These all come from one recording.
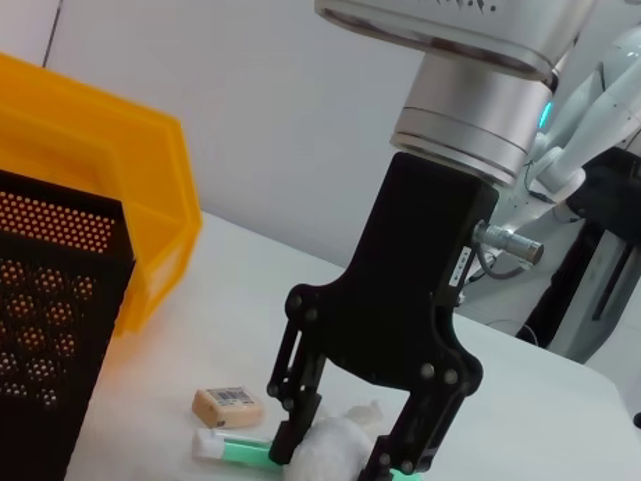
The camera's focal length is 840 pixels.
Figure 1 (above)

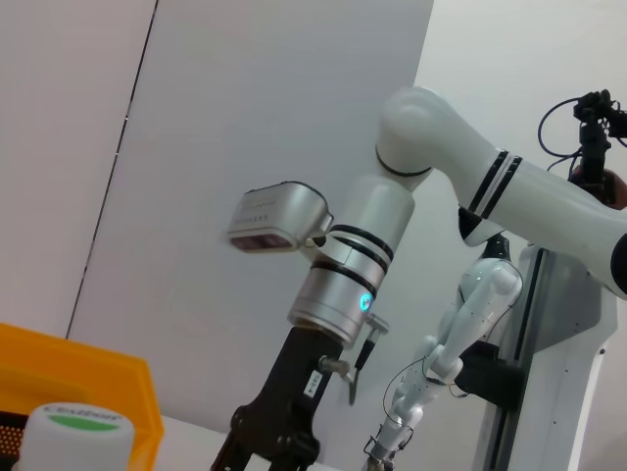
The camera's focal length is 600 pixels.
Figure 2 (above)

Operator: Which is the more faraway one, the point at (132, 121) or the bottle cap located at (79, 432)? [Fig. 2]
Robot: The point at (132, 121)
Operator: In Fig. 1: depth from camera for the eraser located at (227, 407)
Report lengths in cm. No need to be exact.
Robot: 43 centimeters
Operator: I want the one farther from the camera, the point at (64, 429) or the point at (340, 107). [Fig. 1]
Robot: The point at (340, 107)
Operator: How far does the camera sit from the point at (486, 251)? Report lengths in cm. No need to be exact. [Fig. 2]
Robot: 207 centimeters
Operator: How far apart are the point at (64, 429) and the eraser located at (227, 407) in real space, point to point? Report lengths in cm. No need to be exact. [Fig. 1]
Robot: 12 centimeters
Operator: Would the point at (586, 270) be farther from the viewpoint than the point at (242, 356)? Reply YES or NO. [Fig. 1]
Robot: YES
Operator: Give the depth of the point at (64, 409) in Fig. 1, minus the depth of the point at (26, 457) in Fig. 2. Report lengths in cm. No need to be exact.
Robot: 14 centimeters
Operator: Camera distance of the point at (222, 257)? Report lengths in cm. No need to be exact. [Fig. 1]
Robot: 68 centimeters
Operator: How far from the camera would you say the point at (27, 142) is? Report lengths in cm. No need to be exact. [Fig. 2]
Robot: 65 centimeters
